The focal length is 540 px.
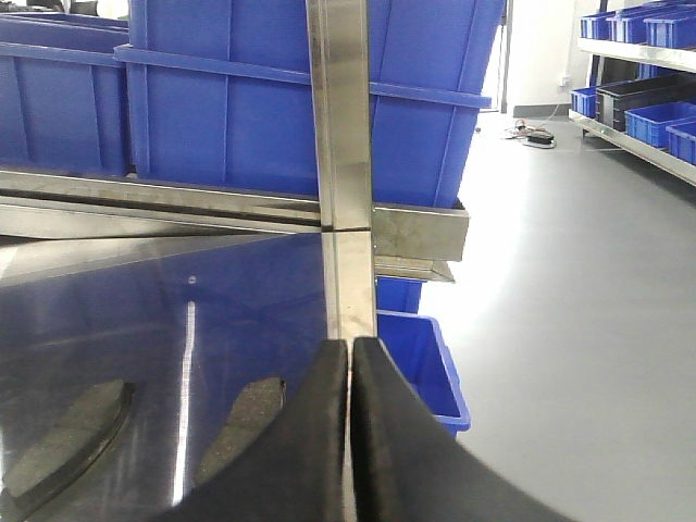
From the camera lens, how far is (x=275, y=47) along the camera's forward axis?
2.150 ft

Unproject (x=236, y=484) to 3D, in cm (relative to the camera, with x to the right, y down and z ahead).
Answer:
(-1.4, 3.0, 6.8)

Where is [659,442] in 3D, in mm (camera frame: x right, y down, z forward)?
(848, 537, 1467)

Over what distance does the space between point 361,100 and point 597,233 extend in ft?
8.34

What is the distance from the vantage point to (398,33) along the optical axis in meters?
0.65

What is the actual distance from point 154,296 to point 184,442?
0.21 meters

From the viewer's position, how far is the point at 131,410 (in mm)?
360

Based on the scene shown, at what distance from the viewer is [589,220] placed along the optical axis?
9.637ft

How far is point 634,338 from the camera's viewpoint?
75.06 inches

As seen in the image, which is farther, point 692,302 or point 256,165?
point 692,302

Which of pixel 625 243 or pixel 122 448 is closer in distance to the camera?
pixel 122 448

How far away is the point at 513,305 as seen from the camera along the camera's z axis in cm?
216.4

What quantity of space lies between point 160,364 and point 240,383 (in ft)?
0.23

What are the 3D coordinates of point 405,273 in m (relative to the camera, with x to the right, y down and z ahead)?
(0.082, 0.041, 0.755)

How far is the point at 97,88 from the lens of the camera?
708 millimetres

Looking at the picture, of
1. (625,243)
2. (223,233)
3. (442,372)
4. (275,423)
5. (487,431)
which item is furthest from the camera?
(625,243)

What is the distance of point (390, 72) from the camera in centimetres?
66.9

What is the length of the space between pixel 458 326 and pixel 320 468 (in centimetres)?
202.6

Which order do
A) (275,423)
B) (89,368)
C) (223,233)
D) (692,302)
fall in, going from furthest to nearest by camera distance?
(692,302) > (223,233) > (89,368) > (275,423)

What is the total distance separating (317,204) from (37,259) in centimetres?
32.4

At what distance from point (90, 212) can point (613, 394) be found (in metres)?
1.59

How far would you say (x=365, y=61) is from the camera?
570 millimetres

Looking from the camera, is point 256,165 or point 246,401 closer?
point 246,401
